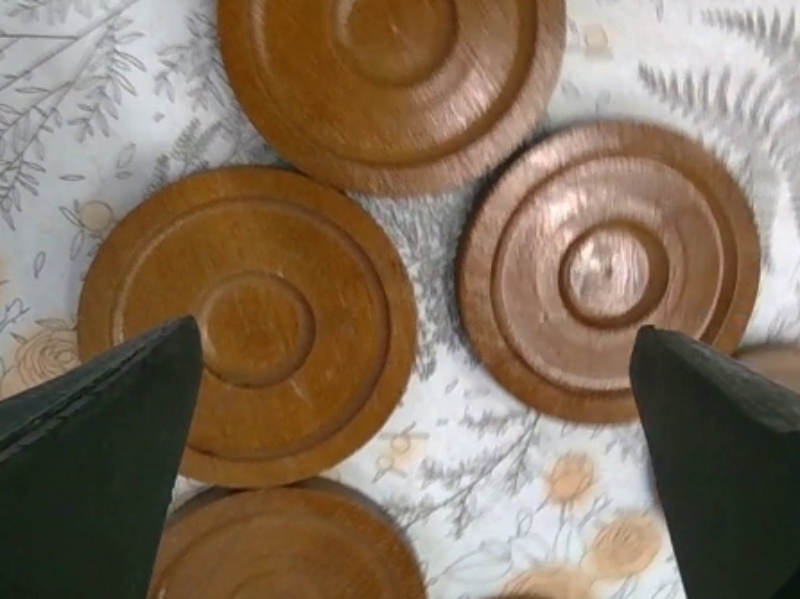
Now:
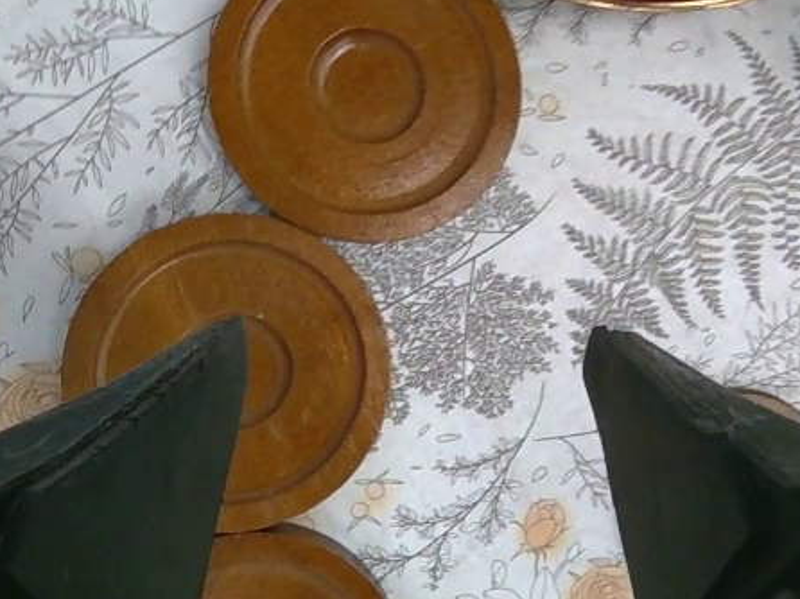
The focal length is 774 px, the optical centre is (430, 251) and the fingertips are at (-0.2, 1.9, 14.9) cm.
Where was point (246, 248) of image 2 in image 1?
[263, 204]
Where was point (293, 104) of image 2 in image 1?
[311, 45]
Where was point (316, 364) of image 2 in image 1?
[340, 323]
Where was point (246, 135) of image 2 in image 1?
[260, 80]
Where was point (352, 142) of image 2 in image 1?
[377, 87]
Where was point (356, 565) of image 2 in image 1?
[379, 517]
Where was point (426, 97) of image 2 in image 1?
[459, 35]
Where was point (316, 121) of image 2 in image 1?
[337, 63]
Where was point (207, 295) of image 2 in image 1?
[224, 253]
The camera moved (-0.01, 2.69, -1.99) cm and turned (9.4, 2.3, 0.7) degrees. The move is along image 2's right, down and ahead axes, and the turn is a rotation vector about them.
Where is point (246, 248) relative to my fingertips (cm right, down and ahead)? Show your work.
Same point in image 1: (263, 204)
Lens distortion: small
With the camera's turn undone = (263, 204) rotated by (-9.4, -2.3, -0.7) degrees = (230, 334)
Shift in y = 334 - 248 = 86 px
Pixels from centre = 334 - 251 = 83 px
Depth = (focal length * move down - pixels from centre * move ahead) / shift = (774 * 2.69 - 83 * (-1.99)) / 86 = (2082.06 - (-165.17)) / 86 = 2247.23 / 86 = 26.1 cm
Right of the camera = (x - centre x) * depth / focal length = (246 - 430) * 26.1 / 774 = -6.2 cm
Down from the camera = (y - centre y) * depth / focal length = (248 - 251) * 26.1 / 774 = -0.1 cm
From the fingertips = (right, down, depth) - fingertips = (-6.2, -0.1, 26.1) - (-0.2, 1.9, 14.9) = (-6.0, -2.0, 11.2) cm
Between the fingers? no
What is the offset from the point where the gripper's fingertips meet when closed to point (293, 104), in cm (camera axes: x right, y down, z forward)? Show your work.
Same point in image 1: (311, 45)
Lens distortion: small
With the camera's turn undone = (311, 45) rotated by (-9.4, -2.3, -0.7) degrees = (281, 177)
Shift in y = 177 - 104 = 73 px
Pixels from centre = 177 - 251 = -74 px
Depth = (focal length * move down - pixels from centre * move ahead) / shift = (774 * 2.69 - (-74) * (-1.99)) / 73 = (2082.06 - 147.26) / 73 = 1934.8 / 73 = 26.5 cm
Right of the camera = (x - centre x) * depth / focal length = (293 - 430) * 26.5 / 774 = -4.7 cm
Down from the camera = (y - centre y) * depth / focal length = (104 - 251) * 26.5 / 774 = -5.0 cm
From the fingertips = (right, down, depth) - fingertips = (-4.7, -5.0, 26.5) - (-0.2, 1.9, 14.9) = (-4.5, -6.9, 11.6) cm
Between the fingers? no
